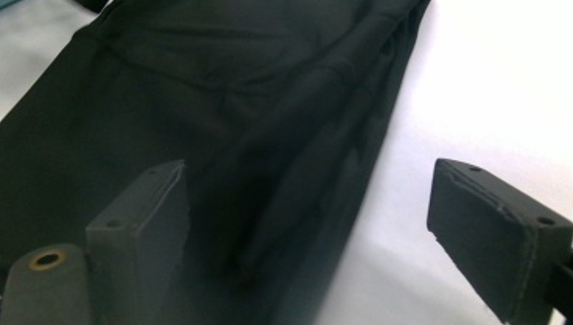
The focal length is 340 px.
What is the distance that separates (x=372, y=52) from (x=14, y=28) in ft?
0.86

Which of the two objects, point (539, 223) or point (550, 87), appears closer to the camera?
point (539, 223)

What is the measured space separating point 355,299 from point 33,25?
0.955 feet

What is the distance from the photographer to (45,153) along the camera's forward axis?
6.85 inches

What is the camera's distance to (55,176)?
0.17 metres

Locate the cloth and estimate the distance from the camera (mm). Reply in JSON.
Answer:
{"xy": [206, 95], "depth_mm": 185}

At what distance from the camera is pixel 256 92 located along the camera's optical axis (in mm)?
183

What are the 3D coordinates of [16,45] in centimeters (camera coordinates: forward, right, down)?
(23.3, -19.2, -8.3)

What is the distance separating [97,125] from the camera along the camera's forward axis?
0.18 m

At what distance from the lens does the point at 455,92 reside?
177 millimetres

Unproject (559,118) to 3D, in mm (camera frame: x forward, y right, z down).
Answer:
(162, 129, -21)

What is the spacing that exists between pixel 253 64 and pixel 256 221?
0.316 feet

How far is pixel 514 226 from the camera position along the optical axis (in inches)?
2.68

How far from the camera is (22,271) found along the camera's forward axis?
0.06 meters

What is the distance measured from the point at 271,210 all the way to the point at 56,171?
4.44 inches

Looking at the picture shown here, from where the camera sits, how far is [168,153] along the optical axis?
0.17 m

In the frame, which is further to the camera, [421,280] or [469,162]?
[469,162]

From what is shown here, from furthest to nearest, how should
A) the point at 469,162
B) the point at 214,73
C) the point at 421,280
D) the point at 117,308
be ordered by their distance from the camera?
the point at 214,73
the point at 469,162
the point at 421,280
the point at 117,308
